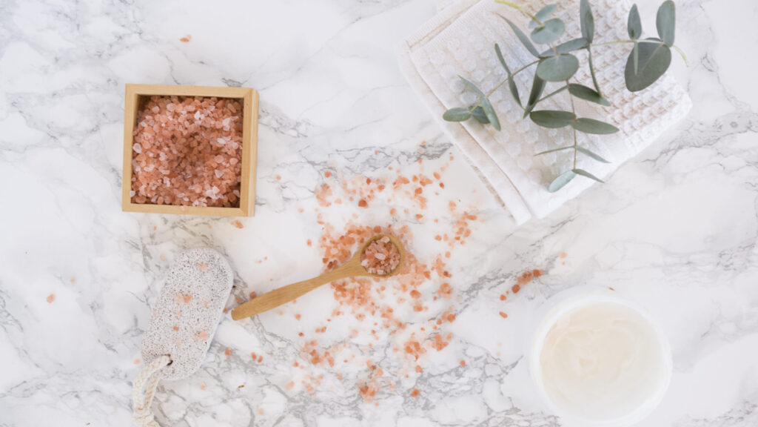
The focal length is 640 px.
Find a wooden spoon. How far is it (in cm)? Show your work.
Pixel: (315, 282)
Endpoints: (232, 314), (403, 249)
Size in the image = √((403 - 232)² + (314 - 249)²) = 183 px
Real size ≈ 12.7 cm
Distance from the camera = focal length × real size / size in the image = 640 × 12.7 / 183 = 44.4 cm
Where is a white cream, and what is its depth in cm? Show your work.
Pixel: (602, 362)
Endpoints: (539, 365), (666, 356)
Size in the image = √((666 - 539)² + (365 - 356)²) = 127 px
Real size ≈ 8.4 cm
Distance from the camera = focal length × real size / size in the image = 640 × 8.4 / 127 = 42.3 cm
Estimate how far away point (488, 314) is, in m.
0.46
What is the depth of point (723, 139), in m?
0.45
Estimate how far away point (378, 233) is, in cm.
45.8
